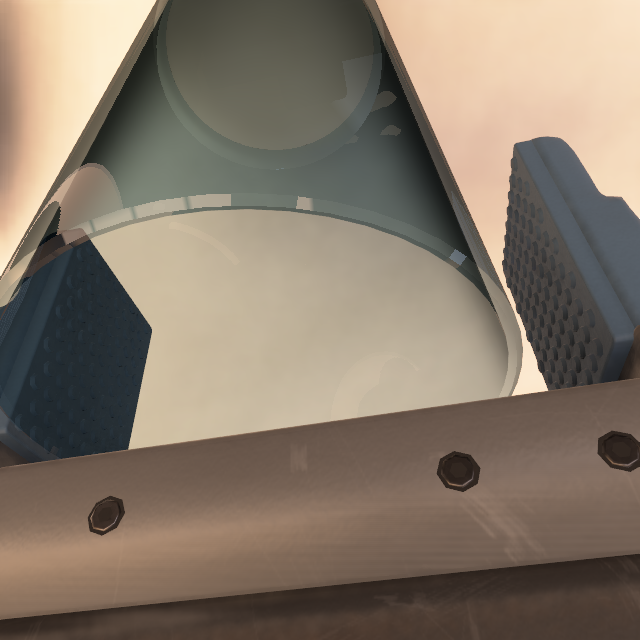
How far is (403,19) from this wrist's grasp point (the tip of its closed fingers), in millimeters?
68

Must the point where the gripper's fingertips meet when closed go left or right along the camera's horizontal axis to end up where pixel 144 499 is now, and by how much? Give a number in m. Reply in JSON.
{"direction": "left", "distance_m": 0.018}

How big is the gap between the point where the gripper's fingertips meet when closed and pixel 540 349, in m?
0.058

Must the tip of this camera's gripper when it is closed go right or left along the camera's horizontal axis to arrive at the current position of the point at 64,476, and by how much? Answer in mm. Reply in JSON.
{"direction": "left", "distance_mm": 31}

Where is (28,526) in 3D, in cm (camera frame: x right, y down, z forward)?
(-3.7, 2.6, 6.8)

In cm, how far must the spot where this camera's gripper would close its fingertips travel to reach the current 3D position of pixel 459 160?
7.5

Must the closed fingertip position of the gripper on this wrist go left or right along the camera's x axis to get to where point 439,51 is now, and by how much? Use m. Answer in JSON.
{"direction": "right", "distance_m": 0.036}

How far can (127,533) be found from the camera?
0.212 ft

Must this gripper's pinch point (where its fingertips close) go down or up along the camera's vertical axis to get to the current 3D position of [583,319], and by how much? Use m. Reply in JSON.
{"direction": "down", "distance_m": 0.017}

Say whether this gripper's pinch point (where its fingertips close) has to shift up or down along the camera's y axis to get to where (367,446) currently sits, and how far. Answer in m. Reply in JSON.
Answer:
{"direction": "down", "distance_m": 0.033}

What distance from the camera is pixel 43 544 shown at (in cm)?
6.6

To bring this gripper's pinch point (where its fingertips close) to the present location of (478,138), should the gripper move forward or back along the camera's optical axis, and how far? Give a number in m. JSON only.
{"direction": "forward", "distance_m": 0.039}

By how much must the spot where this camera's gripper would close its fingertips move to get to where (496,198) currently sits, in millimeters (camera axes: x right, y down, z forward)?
(65, -25, 57)

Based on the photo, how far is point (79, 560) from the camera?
0.064m

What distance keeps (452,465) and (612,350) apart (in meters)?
0.035

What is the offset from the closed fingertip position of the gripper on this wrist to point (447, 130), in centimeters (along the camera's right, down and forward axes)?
(4.3, -4.2, 3.6)

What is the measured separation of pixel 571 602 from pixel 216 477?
1.60 inches

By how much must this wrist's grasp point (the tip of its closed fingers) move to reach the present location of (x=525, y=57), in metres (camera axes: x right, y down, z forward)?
(0.061, -0.056, 0.020)

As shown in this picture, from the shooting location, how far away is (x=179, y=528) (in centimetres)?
6.4

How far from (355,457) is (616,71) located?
0.491 feet
